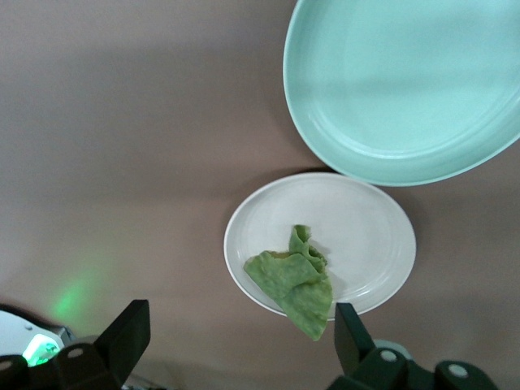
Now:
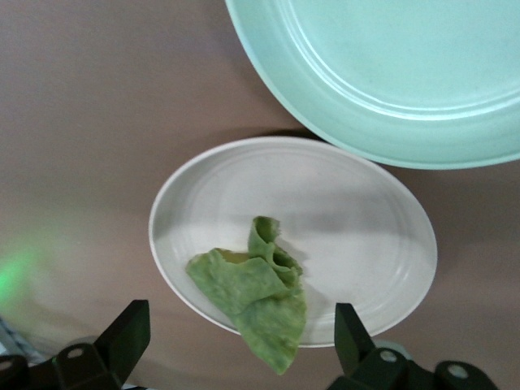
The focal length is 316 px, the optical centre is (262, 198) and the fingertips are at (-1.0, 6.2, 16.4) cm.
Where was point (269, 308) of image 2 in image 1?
[306, 291]
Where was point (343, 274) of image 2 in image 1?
[355, 262]
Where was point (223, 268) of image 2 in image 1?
[271, 264]
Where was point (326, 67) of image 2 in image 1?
[338, 132]
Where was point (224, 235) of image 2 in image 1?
[272, 240]
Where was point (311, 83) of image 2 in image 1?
[331, 141]
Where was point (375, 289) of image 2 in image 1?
[378, 271]
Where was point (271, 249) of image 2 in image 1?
[307, 246]
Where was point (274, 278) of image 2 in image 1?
[309, 267]
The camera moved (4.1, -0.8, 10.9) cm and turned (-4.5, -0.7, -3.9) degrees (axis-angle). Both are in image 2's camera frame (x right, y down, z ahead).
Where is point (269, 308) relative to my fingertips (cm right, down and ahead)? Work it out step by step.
In image 1: (306, 291)
Lens distortion: small
Corrected for the turn = (306, 291) rotated by (4.5, 0.7, 3.9) degrees = (304, 268)
Parallax in y = 268 - 308 = -40 px
Pixels from centre = 268 - 198 = 70 px
Depth = (focal length * move down - pixels from centre * move ahead) / parallax = (316 * (-0.8) - 70 * 10.9) / (-40) = (-252.8 - 763) / (-40) = -1015.8 / (-40) = 25.4 cm
Right of the camera = (x - centre x) * depth / focal length = (269 - 262) * 25.4 / 316 = 0.6 cm
Down from the camera = (y - centre y) * depth / focal length = (308 - 198) * 25.4 / 316 = 8.8 cm
Offset = (right, down, depth) - fingertips = (0.6, 8.8, 25.4) - (-1.0, 6.2, 16.4) = (1.6, 2.6, 9.0) cm
Would closing now pinch that exact spot? no
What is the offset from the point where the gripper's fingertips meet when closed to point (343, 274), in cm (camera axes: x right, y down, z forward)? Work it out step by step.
In image 1: (355, 262)
Lens distortion: small
Corrected for the turn = (355, 262) rotated by (4.5, 0.7, 3.9) degrees = (354, 243)
Parallax in y = 243 - 274 = -31 px
Pixels from centre = 243 - 198 = 45 px
Depth = (focal length * move down - pixels from centre * move ahead) / parallax = (316 * (-0.8) - 45 * 10.9) / (-31) = (-252.8 - 490.5) / (-31) = -743.3 / (-31) = 24.0 cm
Right of the camera = (x - centre x) * depth / focal length = (343 - 262) * 24.0 / 316 = 6.2 cm
Down from the camera = (y - centre y) * depth / focal length = (274 - 198) * 24.0 / 316 = 5.8 cm
Offset = (right, down, depth) - fingertips = (6.2, 5.8, 24.0) - (-1.0, 6.2, 16.4) = (7.2, -0.4, 7.6) cm
Would closing now pinch that exact spot? no
